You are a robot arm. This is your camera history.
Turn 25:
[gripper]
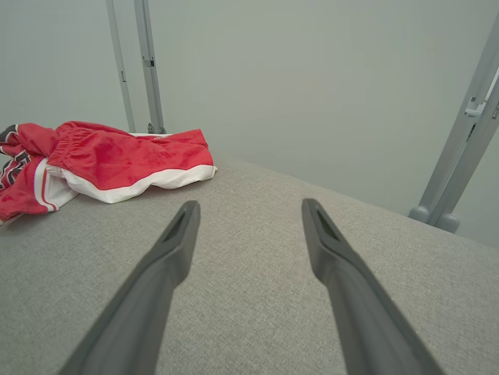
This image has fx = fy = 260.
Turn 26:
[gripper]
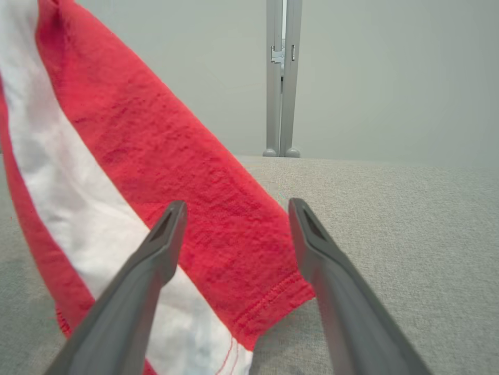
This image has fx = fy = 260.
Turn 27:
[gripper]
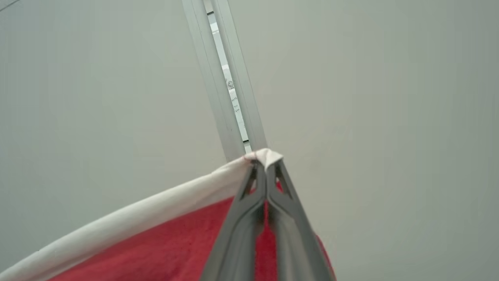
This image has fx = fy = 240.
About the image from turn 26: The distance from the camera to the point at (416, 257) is 23.6cm.
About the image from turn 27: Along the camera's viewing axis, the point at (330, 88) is 40.9cm out.
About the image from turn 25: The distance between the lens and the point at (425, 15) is 49.3cm.
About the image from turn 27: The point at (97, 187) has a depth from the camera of 51.0cm.
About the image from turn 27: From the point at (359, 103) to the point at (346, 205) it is 17.8cm.
